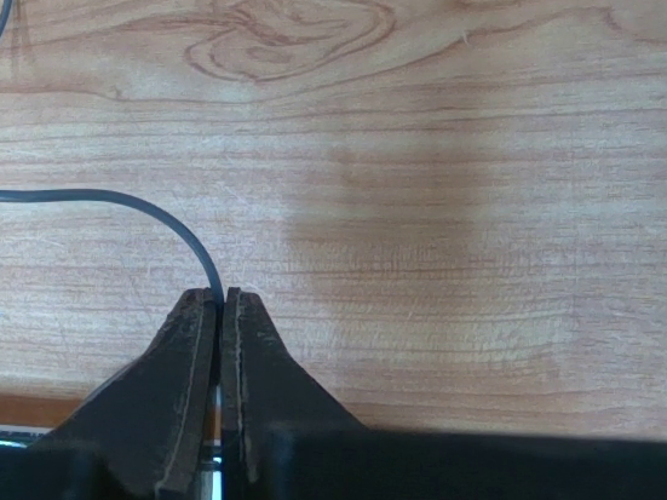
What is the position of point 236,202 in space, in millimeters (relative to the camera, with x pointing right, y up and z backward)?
(-23, 11, -179)

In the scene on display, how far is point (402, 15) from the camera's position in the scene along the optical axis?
0.164 m

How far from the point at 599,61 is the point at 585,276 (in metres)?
0.044

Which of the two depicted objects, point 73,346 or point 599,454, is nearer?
point 599,454

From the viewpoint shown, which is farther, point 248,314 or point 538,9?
point 538,9

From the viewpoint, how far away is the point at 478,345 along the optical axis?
0.178 meters

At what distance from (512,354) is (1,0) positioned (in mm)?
144

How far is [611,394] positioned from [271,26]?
0.350 feet

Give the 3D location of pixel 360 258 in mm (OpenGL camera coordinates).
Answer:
(5, -2, -178)

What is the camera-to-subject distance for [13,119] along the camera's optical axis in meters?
0.183

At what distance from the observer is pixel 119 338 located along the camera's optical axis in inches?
7.58

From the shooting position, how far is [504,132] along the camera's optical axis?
0.167 meters

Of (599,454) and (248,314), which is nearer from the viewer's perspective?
(599,454)

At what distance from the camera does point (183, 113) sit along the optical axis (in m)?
0.176

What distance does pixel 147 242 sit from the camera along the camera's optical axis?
18.5cm

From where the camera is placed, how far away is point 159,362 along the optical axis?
0.333 ft

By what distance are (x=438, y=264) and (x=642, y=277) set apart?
0.131 ft
